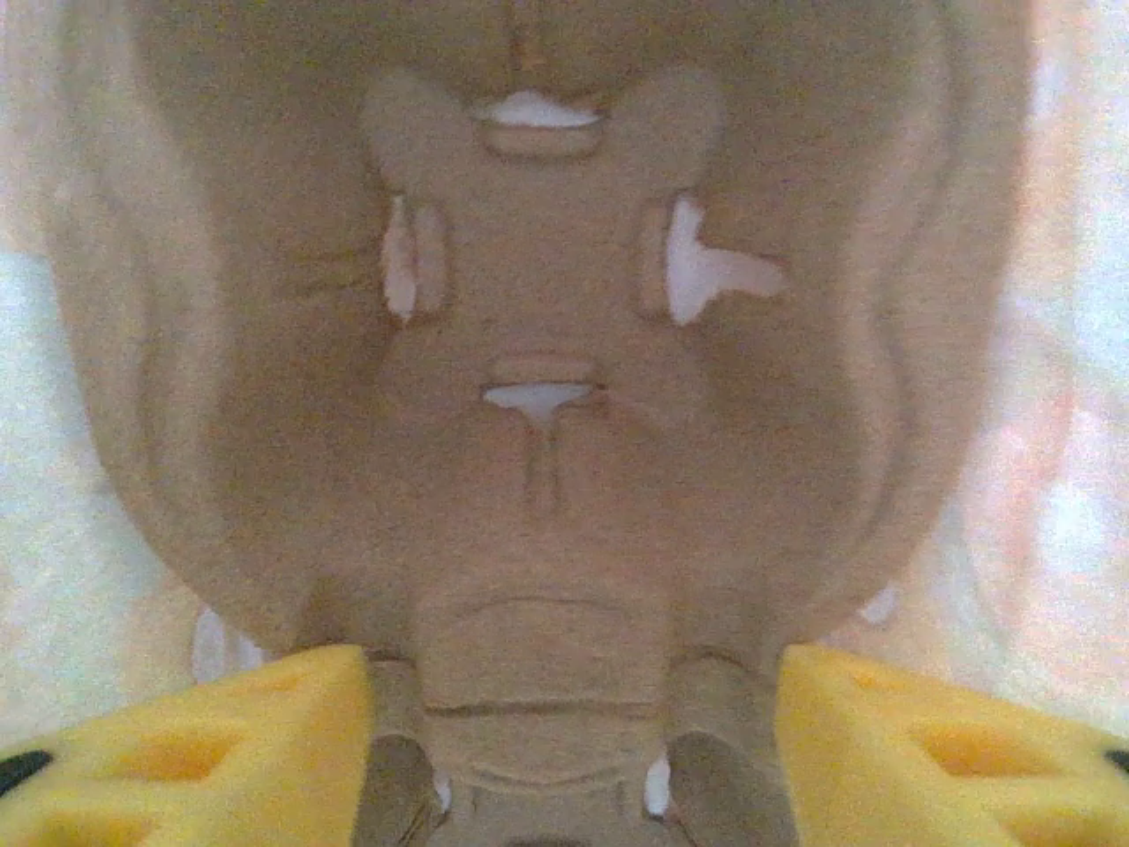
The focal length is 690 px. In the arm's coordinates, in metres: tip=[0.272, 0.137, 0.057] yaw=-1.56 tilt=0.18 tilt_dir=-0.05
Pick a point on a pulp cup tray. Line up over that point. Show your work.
Pulp cup tray: pixel (547, 353)
Spot straight below the gripper: (574, 677)
Offset right in the picture ≈ -0.004 m
Offset up in the picture ≈ 0.040 m
Picture right, in the arm's axes = (cos(yaw), sin(yaw)) = (cos(-1.56), sin(-1.56)) = (0.011, -1.000)
Picture up, in the arm's axes = (-sin(yaw), cos(yaw)) = (1.000, 0.011)
Move = offset right * picture right + offset up * picture up = -0.004 * (0.011, -1.000) + 0.040 * (1.000, 0.011) = (0.040, 0.004) m
Goal = tip + move = (0.272, 0.137) + (0.040, 0.004) = (0.312, 0.141) m
Distance to move = sqrt(0.040^2 + 0.004^2) = 0.040 m
Already lined up (within 0.02 m)? 0.040 >= 0.02, so no
